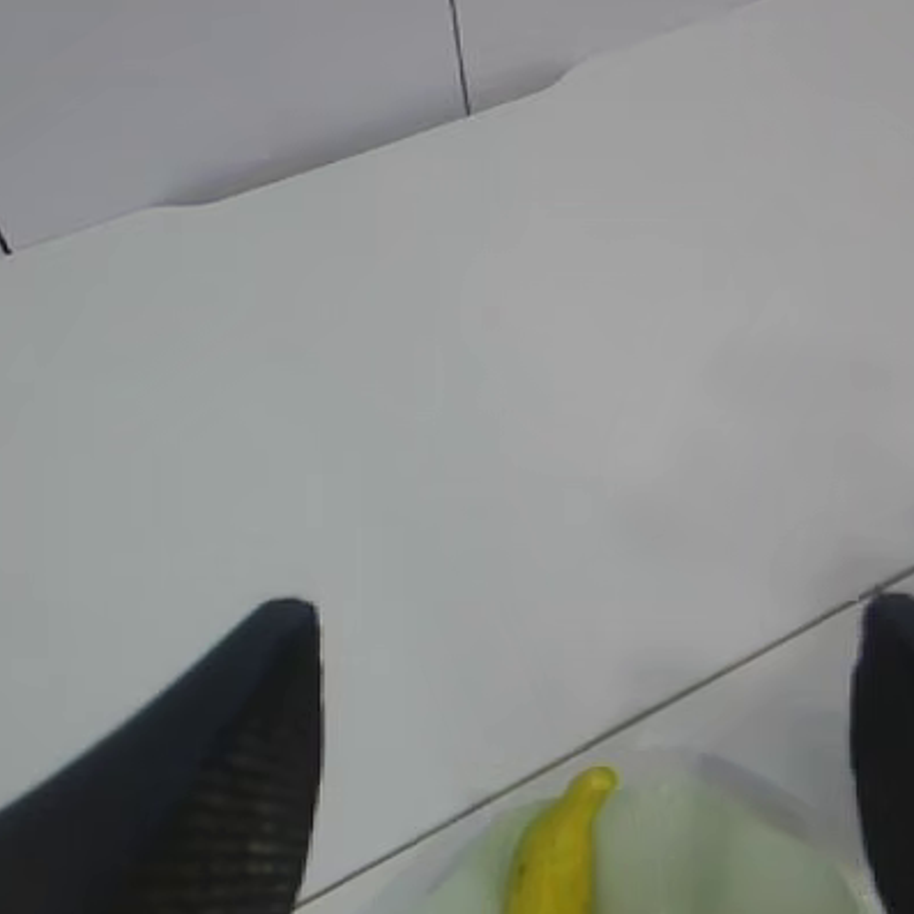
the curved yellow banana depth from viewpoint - 477 mm.
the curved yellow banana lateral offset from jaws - Left by 9 mm.
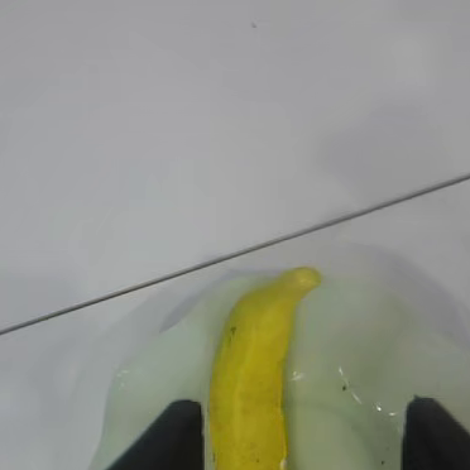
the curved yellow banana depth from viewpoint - 324 mm.
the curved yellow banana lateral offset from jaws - Left by 26 mm.
